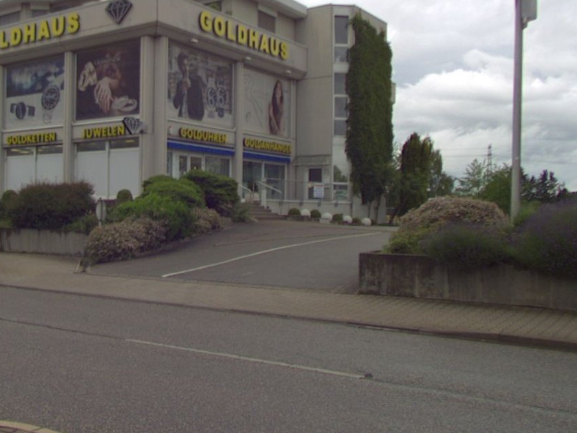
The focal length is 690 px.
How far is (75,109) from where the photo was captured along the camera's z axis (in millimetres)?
31352

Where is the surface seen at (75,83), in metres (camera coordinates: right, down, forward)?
(-10.01, -6.14, 31.29)

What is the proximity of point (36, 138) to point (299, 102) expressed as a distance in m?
15.2

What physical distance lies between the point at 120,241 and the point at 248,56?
18579mm

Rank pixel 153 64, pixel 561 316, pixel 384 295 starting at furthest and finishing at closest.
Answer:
pixel 153 64 → pixel 384 295 → pixel 561 316

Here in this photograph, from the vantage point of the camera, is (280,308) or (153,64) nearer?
(280,308)

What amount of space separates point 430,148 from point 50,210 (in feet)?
84.7

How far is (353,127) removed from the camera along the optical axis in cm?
3928

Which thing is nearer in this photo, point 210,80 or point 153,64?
point 153,64

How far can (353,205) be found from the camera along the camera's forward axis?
39409mm

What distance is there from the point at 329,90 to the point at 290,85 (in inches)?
87.4

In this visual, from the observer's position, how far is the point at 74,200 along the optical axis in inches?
937

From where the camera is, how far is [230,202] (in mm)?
25748

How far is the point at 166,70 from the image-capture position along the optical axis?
29.2 meters

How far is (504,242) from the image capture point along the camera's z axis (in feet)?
37.3

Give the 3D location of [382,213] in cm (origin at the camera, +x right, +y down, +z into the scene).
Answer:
(540, -24, 4302)

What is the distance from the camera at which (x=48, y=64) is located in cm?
3224

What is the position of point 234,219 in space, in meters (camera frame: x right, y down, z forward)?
(-2.06, 0.13, 26.28)

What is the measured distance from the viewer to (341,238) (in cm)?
2130

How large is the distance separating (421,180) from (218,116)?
14862 millimetres

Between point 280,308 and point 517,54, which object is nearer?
point 280,308

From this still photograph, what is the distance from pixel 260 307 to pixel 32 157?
988 inches

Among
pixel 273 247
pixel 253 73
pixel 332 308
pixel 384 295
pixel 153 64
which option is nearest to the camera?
pixel 332 308
